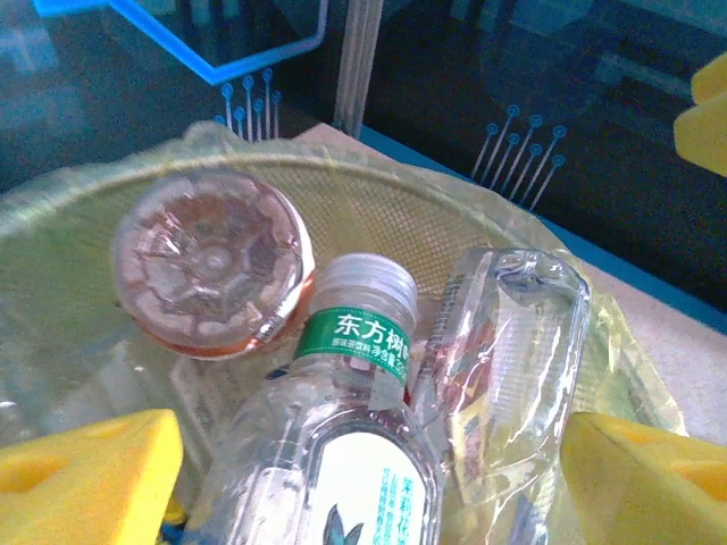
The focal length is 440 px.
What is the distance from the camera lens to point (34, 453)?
70mm

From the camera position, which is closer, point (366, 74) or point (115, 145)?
point (115, 145)

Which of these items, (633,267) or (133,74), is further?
(633,267)

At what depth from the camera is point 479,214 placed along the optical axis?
21.7 cm

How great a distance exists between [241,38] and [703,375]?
0.702 m

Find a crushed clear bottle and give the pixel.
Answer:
(511, 342)

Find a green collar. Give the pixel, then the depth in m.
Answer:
(353,342), 0.142 m

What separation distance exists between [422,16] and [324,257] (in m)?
0.543

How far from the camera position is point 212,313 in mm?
123

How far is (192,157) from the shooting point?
0.204 meters

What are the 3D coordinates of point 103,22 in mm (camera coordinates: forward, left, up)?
(399, 237, 228)

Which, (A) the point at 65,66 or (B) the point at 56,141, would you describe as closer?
(A) the point at 65,66

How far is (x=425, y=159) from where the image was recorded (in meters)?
0.775

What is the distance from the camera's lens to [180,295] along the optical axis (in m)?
0.125

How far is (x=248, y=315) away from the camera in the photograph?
12.5 cm

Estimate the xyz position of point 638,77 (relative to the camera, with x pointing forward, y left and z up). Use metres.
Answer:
(0.539, -0.340, 0.239)

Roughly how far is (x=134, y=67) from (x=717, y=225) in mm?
729

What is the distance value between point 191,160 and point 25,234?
72 mm

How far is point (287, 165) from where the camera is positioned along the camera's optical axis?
8.63 inches
